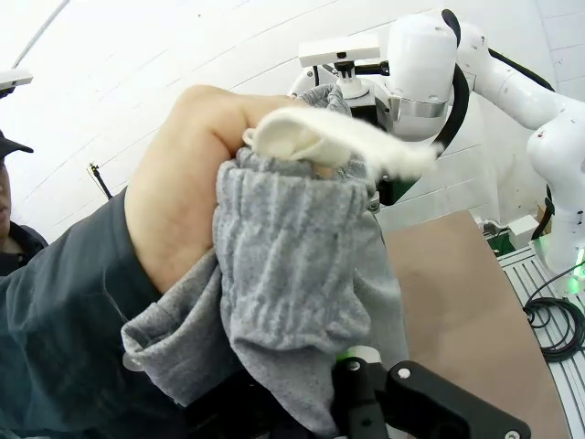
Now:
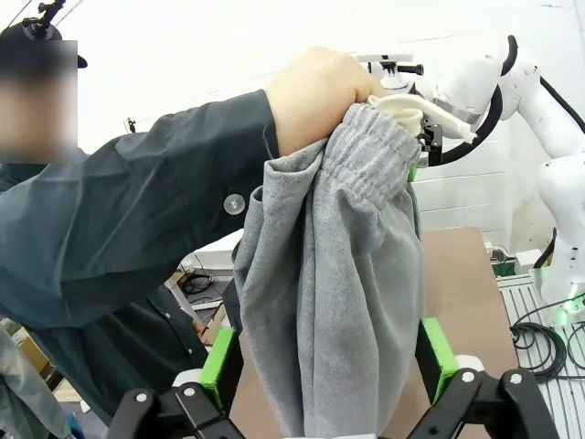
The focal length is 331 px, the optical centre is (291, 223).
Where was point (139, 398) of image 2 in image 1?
on the gripper
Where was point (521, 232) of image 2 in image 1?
[508, 201]
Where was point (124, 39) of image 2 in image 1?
[74, 84]
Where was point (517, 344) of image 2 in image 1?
[534, 323]
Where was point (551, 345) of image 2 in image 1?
[569, 316]
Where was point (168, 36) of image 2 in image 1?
[116, 72]
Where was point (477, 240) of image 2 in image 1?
[471, 227]
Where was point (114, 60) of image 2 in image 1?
[68, 107]
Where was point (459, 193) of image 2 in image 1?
[439, 175]
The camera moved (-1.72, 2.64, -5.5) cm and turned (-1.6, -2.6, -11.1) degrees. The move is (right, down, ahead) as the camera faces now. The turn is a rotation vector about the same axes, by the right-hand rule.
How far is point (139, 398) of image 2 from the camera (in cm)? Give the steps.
Same point in image 1: it moves with the camera, so can't triangulate
Estimated depth ≈ 9.6 cm
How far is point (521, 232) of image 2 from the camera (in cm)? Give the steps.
Same point in image 1: (508, 201)
Lens distortion: too large to triangulate
Estimated depth ≈ 163.3 cm
